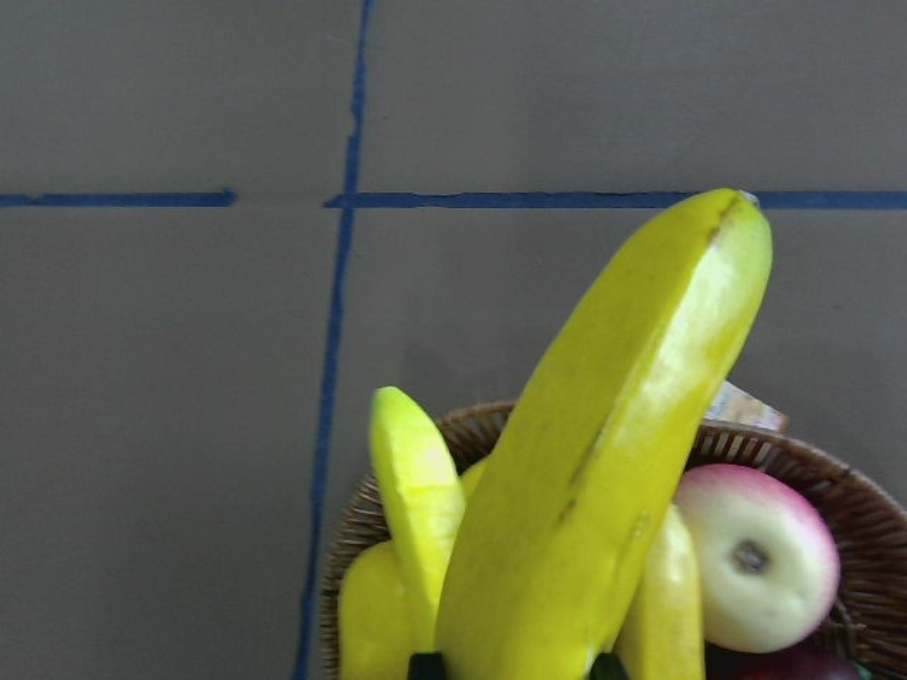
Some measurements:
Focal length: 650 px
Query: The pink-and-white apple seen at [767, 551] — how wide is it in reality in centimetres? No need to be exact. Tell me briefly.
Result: 6 centimeters, roughly.
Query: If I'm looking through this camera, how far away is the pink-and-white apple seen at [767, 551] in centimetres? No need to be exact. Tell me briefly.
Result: Looks like 27 centimeters.
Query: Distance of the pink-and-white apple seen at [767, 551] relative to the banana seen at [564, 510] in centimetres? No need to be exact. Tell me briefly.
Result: 20 centimeters
